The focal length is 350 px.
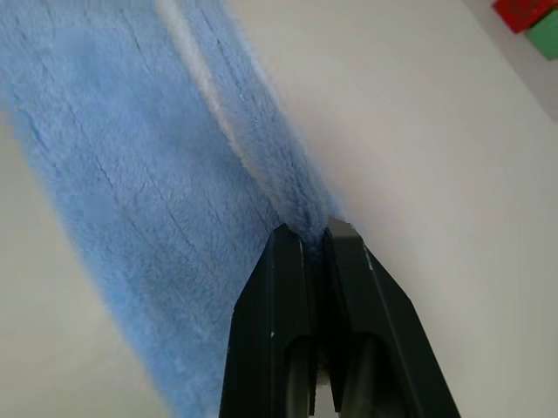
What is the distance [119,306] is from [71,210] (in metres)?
0.033

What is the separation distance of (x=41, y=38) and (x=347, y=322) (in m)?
0.130

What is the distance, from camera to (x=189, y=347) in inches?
3.65

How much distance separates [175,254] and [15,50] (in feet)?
0.288

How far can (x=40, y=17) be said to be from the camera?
0.377 feet

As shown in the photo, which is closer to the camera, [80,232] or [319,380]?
[319,380]

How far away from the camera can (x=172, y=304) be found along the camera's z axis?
0.314 ft

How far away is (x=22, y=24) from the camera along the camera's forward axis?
11.3cm

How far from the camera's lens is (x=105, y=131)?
10.9 cm

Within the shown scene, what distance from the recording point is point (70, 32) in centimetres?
11.6

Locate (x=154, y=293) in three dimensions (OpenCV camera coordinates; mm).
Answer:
(-34, 24, 96)

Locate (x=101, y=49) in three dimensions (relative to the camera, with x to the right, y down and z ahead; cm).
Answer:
(-6.0, -5.5, 11.7)

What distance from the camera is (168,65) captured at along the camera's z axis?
4.59 inches

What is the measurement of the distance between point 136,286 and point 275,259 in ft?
0.156

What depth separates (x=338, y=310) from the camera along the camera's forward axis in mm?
65

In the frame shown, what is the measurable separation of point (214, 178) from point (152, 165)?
2.0 cm

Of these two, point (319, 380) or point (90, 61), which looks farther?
point (90, 61)

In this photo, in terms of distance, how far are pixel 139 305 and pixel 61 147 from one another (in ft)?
0.180

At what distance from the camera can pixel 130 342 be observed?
0.098 m

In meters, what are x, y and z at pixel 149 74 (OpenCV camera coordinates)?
(-0.043, -0.046, 0.117)
